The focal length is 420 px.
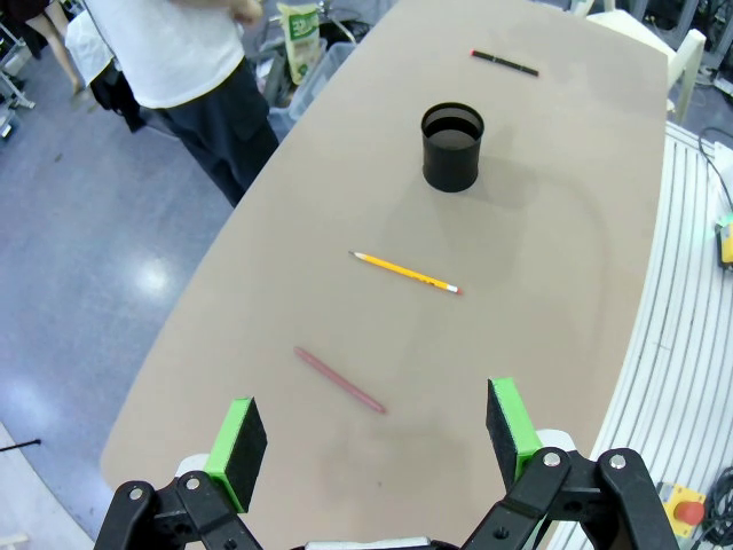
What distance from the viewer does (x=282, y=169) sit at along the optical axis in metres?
0.64

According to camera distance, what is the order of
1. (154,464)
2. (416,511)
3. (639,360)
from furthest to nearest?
(639,360), (154,464), (416,511)

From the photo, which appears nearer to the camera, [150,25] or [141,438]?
[141,438]

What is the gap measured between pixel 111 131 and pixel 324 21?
4.933ft

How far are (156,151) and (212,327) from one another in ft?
6.35

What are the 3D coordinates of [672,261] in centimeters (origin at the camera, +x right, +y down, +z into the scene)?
(55.9, -3.9, 62.3)

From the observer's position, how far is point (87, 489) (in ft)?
4.65

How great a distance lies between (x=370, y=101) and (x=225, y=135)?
1.794 ft

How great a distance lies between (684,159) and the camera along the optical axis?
27.15 inches

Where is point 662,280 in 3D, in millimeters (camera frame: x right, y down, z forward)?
(525, -5, 617)

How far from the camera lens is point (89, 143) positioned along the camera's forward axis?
2.19 meters

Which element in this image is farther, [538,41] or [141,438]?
[538,41]

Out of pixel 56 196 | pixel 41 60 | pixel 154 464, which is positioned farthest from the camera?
pixel 41 60

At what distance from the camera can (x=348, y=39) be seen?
2038mm

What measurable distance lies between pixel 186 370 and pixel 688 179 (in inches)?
39.47

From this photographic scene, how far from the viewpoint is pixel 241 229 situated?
612 mm

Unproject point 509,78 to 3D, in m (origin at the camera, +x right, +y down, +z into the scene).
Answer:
(0.248, -0.363, 0.649)

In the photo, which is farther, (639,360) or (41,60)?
(41,60)

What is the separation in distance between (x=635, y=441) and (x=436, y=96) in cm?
65.8

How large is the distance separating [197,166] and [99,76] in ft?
2.66

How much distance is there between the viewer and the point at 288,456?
1.589 feet

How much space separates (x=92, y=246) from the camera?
1.87 m

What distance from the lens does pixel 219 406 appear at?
520 millimetres
